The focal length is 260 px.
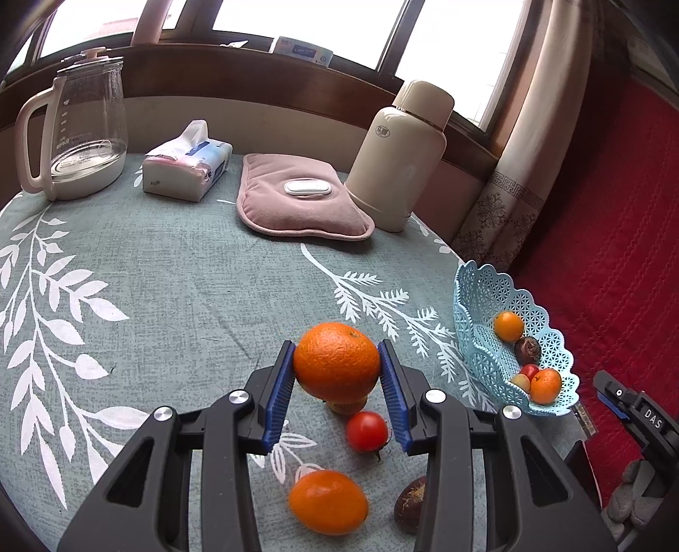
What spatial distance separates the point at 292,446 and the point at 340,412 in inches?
1.55

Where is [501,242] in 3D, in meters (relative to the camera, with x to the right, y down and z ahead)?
(0.633, -0.146, 0.853)

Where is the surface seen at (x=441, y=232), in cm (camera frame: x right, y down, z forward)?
(40.8, -18.9, 94.8)

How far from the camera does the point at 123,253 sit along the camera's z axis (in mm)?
181

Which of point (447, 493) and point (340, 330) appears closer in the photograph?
point (447, 493)

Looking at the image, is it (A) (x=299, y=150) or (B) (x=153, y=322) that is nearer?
(B) (x=153, y=322)

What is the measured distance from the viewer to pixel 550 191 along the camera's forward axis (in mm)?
710

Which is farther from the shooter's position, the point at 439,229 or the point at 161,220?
the point at 439,229

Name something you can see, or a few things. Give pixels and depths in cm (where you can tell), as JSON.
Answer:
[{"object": "red tomato", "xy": [366, 431], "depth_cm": 13.6}, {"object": "glass kettle", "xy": [81, 127]}, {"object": "tissue pack", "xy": [187, 170], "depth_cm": 25.4}, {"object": "dark wrinkled fruit", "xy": [409, 503]}, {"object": "curtain", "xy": [522, 161], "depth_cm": 67.2}, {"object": "cream thermos", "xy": [402, 157], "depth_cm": 34.0}]

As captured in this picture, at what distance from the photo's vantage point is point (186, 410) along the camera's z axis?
12.4 cm

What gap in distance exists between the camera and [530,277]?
34.19 inches

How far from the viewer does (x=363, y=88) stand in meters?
0.48

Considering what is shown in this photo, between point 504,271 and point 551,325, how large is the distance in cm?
30.8

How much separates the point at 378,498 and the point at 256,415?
118mm

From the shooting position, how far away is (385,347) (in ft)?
0.38

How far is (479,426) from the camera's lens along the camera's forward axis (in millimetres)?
65

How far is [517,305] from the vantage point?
310 millimetres

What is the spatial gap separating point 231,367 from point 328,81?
0.57m
